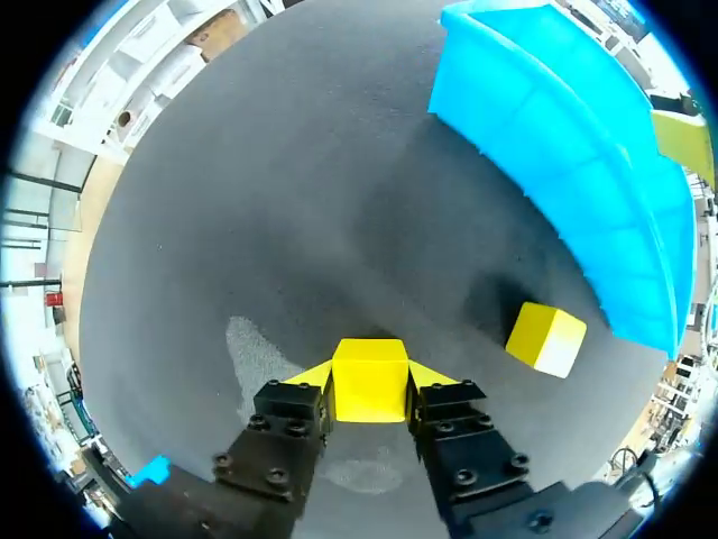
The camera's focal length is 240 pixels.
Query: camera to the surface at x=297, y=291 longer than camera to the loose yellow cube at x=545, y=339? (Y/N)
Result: Y
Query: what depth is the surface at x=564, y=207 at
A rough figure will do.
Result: 9 cm
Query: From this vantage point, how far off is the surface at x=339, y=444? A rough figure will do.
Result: 12 cm
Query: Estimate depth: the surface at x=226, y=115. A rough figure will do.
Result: 12 cm
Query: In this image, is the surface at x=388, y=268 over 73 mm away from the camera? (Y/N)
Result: Y
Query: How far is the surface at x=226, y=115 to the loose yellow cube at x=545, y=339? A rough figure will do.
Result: 24 cm
